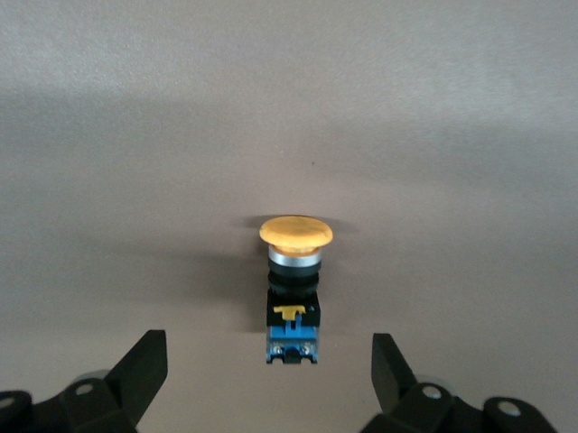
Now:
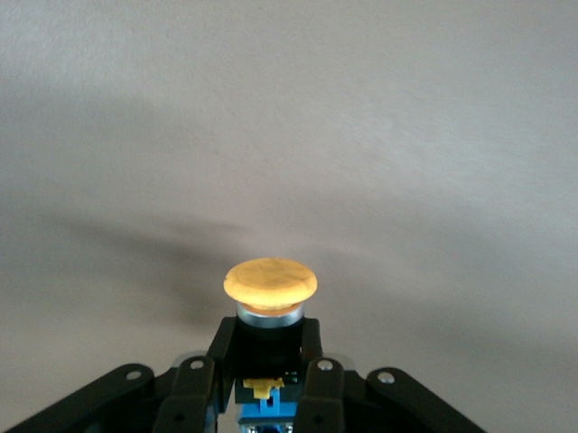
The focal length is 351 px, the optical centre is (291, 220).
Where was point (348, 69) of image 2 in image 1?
[452, 31]
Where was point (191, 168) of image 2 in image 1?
[287, 186]
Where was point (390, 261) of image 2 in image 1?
[524, 244]
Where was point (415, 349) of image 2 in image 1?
[563, 334]
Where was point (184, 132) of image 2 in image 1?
[274, 148]
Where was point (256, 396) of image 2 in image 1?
moved
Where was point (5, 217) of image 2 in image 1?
[114, 273]
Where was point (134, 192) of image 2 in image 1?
[232, 224]
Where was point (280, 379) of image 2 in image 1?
moved
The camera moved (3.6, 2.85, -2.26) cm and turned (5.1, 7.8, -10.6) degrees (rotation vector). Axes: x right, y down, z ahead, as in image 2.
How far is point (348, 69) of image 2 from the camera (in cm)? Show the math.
Same point in image 1: (452, 31)
Lens distortion: small
Corrected for the turn = (452, 31) rotated by (-5.1, -7.8, 10.6) degrees = (418, 103)
Parallax in x = 418 - 348 = 70 px
Pixels from centre = 418 - 291 = 127 px
Depth = (focal length * move right - pixels from centre * move ahead) / parallax = (351 * 3.6 - 127 * (-2.26)) / 70 = (1263.6 - (-287.02)) / 70 = 1550.62 / 70 = 22.2 cm
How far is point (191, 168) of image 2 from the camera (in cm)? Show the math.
Same point in image 1: (287, 186)
Lens distortion: small
Corrected for the turn = (287, 186) rotated by (-5.1, -7.8, 10.6) degrees = (243, 212)
Parallax in x = 243 - 191 = 52 px
Pixels from centre = 243 - 291 = -48 px
Depth = (focal length * move right - pixels from centre * move ahead) / parallax = (351 * 3.6 - (-48) * (-2.26)) / 52 = (1263.6 - 108.48) / 52 = 1155.12 / 52 = 22.2 cm
